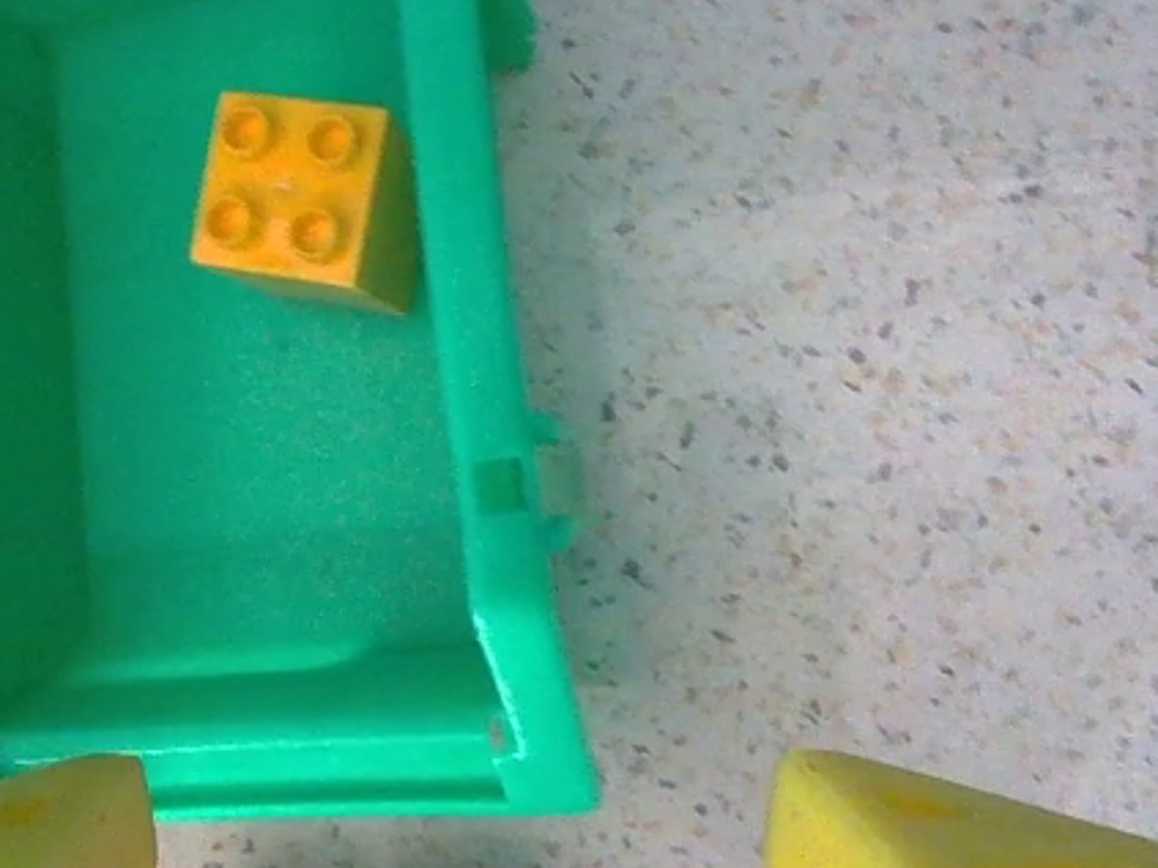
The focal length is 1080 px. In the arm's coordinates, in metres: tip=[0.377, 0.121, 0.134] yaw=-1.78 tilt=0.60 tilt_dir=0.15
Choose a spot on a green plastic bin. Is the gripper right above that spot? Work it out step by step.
Green plastic bin: at (494, 373)
Going straight down, the gripper lands at: (554, 695)
Error right in the picture ~ -0.004 m
Error up in the picture ~ 0.043 m
Picture right, in the arm's axes = (cos(yaw), sin(yaw)) = (cos(-1.78), sin(-1.78)) = (-0.208, -0.978)
Picture up, in the arm's axes = (-sin(yaw), cos(yaw)) = (0.978, -0.208)
Move = error right * picture right + error up * picture up = -0.004 * (-0.208, -0.978) + 0.043 * (0.978, -0.208) = (0.043, -0.005) m
Goal = tip + move = (0.377, 0.121) + (0.043, -0.005) = (0.420, 0.116) m
Distance to move = sqrt(0.043**2 + (-0.005)**2) = 0.043 m
Lined up (within 0.02 m)? 0.043 >= 0.02, so no
